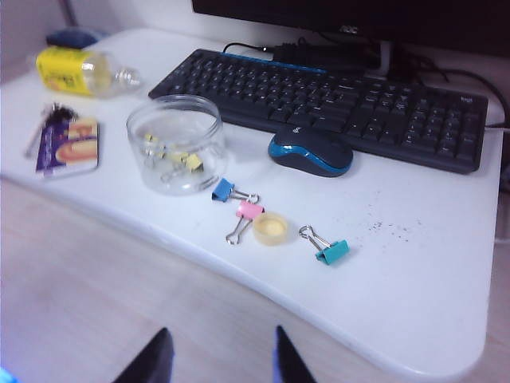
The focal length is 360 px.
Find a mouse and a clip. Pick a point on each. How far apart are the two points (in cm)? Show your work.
Mouse: pixel (312, 151), depth ≈ 39.3 cm
Clip: pixel (337, 249), depth ≈ 31.4 cm
Difference in the image plane ≈ 9.4 cm
Depth difference = 39.3 - 31.4 = 7.9 cm
Distance = sqrt(difference in the image plane^2 + depth difference^2) = sqrt(9.4^2 + 7.9^2) = 12.3 cm
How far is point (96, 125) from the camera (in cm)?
48.5
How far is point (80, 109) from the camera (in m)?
0.534
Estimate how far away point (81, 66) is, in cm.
52.2
